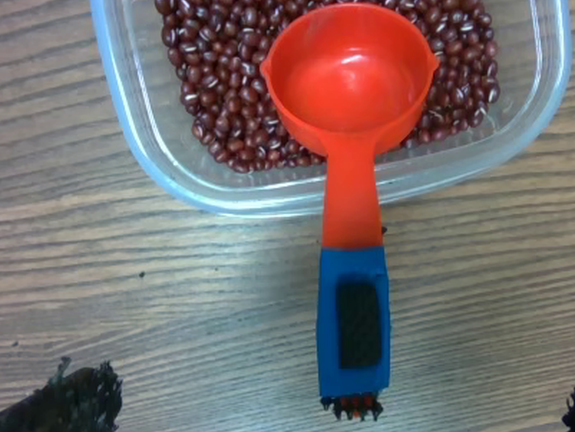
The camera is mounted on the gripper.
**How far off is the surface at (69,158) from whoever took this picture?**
0.248 metres

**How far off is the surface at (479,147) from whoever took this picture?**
0.161 metres

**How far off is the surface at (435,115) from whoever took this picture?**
0.196 metres

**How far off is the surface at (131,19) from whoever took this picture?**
0.171 metres

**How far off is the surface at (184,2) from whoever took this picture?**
0.193 metres

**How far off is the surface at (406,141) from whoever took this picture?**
0.197 metres

